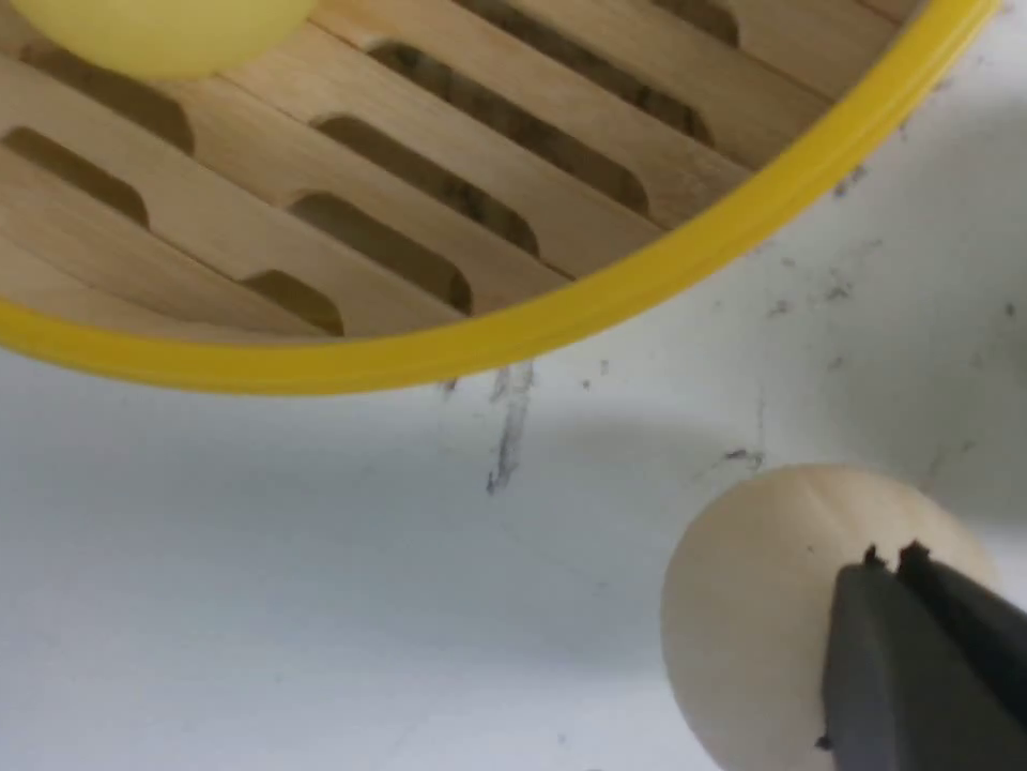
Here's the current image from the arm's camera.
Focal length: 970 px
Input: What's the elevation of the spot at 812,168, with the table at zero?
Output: Its height is 65 mm.
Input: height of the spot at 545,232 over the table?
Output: Its height is 26 mm.
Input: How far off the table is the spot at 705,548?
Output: It's 29 mm up.
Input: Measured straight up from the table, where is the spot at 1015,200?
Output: It's 0 mm up.
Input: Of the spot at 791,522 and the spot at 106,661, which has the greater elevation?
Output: It's the spot at 791,522.
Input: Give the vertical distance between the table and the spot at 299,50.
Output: Its height is 26 mm.
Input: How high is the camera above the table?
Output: It's 183 mm up.
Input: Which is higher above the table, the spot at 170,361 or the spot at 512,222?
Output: The spot at 170,361 is higher.
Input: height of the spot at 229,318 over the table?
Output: It's 26 mm up.
